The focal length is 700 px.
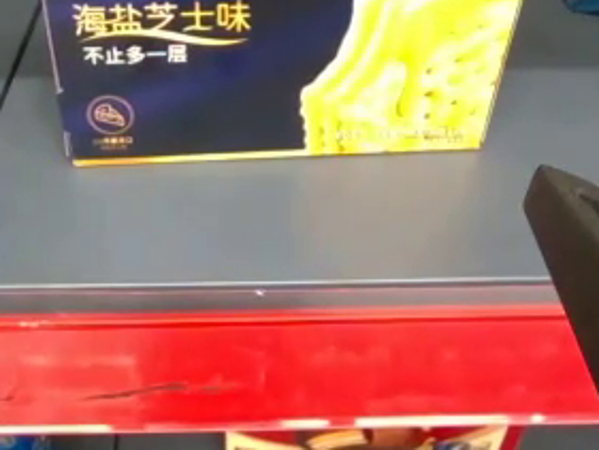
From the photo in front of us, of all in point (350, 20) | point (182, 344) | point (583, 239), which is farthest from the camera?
point (350, 20)

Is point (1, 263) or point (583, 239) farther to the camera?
point (1, 263)

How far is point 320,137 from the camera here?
0.280m

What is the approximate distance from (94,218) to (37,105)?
86 mm

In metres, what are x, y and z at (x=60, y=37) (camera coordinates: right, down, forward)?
(-0.085, -0.067, 0.237)

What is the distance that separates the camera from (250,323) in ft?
0.720

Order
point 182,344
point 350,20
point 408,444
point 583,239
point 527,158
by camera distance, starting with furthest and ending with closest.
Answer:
point 408,444 → point 527,158 → point 350,20 → point 182,344 → point 583,239

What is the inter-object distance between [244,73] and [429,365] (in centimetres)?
12.2

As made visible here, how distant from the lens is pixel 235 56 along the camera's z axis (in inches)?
9.96

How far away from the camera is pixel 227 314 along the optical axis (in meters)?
0.222

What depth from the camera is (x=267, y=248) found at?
24.2cm

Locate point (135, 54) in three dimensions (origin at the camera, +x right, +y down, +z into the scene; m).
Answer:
(-0.061, -0.062, 0.247)

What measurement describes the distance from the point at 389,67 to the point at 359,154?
0.132 feet

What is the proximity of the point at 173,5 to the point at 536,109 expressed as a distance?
0.557 feet

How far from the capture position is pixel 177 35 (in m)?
0.245

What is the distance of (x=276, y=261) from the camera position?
23.7 centimetres

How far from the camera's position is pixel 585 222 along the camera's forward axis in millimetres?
111

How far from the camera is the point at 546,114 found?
318 mm

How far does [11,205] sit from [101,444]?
1.444 ft

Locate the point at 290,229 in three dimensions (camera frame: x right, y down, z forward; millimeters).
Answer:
(-4, 1, 251)

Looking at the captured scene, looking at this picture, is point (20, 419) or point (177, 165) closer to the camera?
point (20, 419)

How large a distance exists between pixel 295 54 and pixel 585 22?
20.9 centimetres

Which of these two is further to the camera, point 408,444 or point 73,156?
point 408,444
